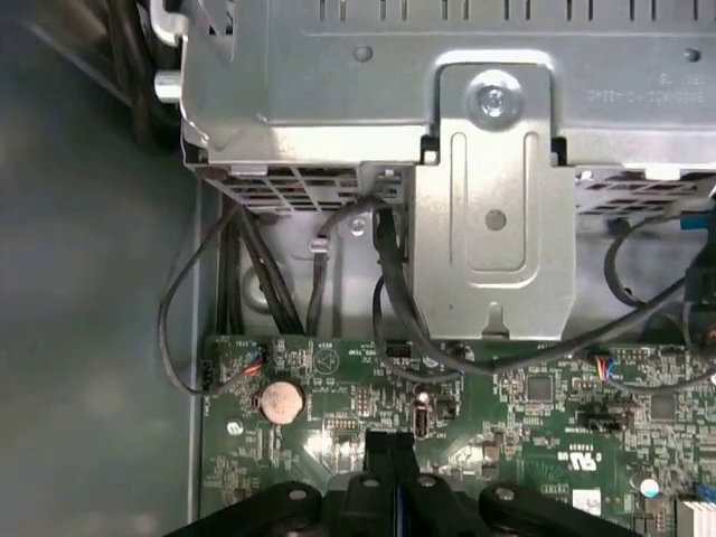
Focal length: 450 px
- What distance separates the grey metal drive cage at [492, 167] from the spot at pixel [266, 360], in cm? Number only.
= 12.9
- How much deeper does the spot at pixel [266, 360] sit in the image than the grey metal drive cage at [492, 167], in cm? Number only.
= 7.0
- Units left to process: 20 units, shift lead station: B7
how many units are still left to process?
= There are 20 units left to process.
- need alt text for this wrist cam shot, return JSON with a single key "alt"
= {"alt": "Black gripper over a green circuit board with grey cables and a silver metal housing above it"}
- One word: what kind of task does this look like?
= Disassembly
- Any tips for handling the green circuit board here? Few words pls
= Hold by edges, avoid static
